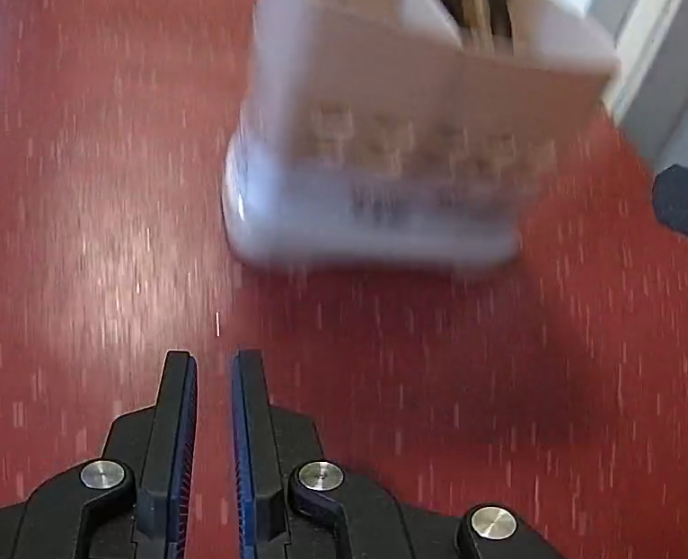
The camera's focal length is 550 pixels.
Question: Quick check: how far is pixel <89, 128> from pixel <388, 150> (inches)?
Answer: 7.1

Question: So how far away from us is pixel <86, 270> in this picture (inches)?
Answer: 9.0

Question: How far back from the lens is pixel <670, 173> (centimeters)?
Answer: 14.7

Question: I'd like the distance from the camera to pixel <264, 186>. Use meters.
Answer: 0.234

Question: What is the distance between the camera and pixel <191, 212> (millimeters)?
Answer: 267

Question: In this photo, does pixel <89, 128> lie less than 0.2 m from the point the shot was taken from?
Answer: No.

